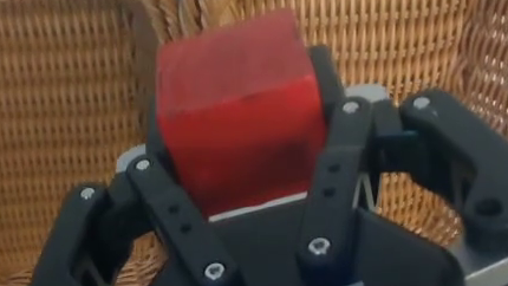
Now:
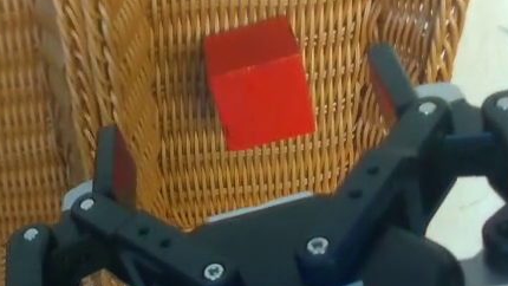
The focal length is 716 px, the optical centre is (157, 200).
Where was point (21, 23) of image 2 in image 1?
[120, 76]
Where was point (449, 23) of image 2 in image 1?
out of view
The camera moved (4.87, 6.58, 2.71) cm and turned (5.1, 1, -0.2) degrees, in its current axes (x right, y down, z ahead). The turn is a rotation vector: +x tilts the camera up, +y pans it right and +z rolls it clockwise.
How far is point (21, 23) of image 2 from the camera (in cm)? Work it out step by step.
Same point in image 1: (120, 76)
Lens distortion: small
Without the rotation = (120, 76) rotated by (-5.1, -1, 0.2) degrees = (108, 141)
Disparity in y = 141 - 23 = 118 px
Pixels from centre = 141 - 200 = -59 px
Depth = (focal length * move down - pixels from centre * move ahead) / disparity = (716 * 6.58 - (-59) * 2.71) / 118 = (4711.28 - (-159.89)) / 118 = 4871.17 / 118 = 41.3 cm
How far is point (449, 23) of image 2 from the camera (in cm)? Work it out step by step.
Same point in image 1: out of view, so can't triangulate
Estimated depth ≈ 37.2 cm
